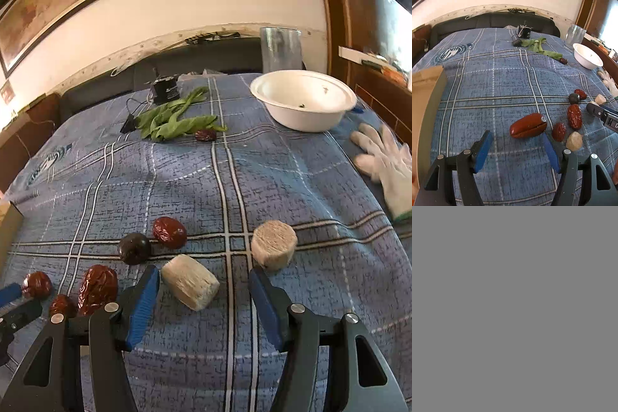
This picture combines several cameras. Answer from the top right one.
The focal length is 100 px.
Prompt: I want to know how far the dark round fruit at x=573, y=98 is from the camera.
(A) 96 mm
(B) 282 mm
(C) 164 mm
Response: C

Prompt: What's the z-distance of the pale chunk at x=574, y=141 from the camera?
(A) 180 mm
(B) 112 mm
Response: B

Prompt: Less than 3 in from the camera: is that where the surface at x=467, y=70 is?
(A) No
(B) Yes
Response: A

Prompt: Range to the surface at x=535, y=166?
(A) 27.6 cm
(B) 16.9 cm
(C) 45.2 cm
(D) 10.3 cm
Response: D

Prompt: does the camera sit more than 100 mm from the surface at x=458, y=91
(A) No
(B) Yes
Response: B

